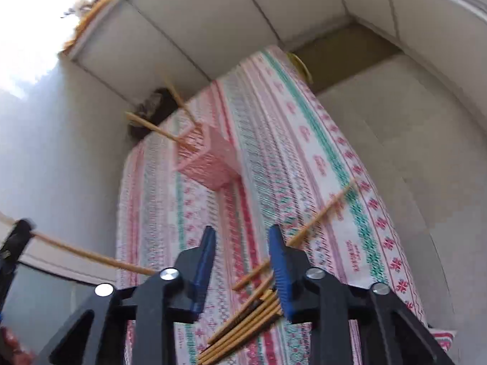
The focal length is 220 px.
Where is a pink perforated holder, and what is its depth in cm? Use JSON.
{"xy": [213, 166], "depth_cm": 34.3}
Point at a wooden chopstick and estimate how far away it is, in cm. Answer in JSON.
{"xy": [299, 236], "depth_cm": 28.6}
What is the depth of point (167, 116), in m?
0.87
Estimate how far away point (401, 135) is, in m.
0.54
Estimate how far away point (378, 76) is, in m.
0.66
